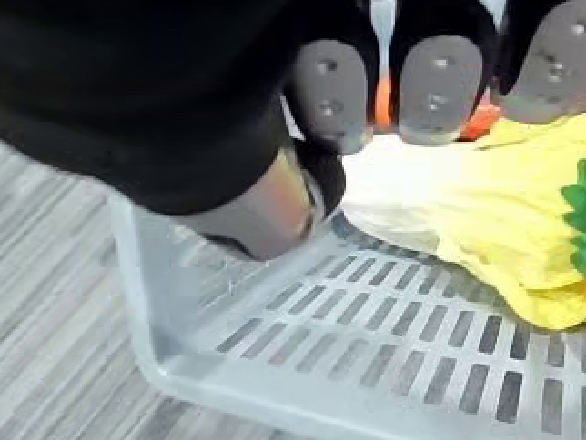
Please report the distance between the lens and the spot at pixel x=233, y=204. Reply in plain English. Answer: The depth is 89mm.
Of the two, the spot at pixel x=512, y=46 and the spot at pixel x=113, y=413, which one is farther back? Reply in plain English. Answer: The spot at pixel x=113, y=413 is farther.
Next, the distance between the spot at pixel x=275, y=210 and the spot at pixel x=173, y=206. Reply in plain English. Answer: Close to 19mm.
Where along the depth axis is the spot at pixel x=575, y=8, counting from the camera? Reply in plain English. Answer: It's roughly 74mm from the lens.
Distance from camera to the spot at pixel x=95, y=322: does it exceed 300mm? Answer: Yes
how far away is the spot at pixel x=173, y=206 from the camera in this shot
Reply in plain English. Answer: Its depth is about 86mm.
what depth is the spot at pixel x=275, y=210 at
Reply in plain English. Answer: The camera is 97mm from the spot at pixel x=275, y=210.
Give an estimate of the distance between the spot at pixel x=233, y=204 and the spot at pixel x=113, y=413. Reply in plain English. Answer: Around 744mm.
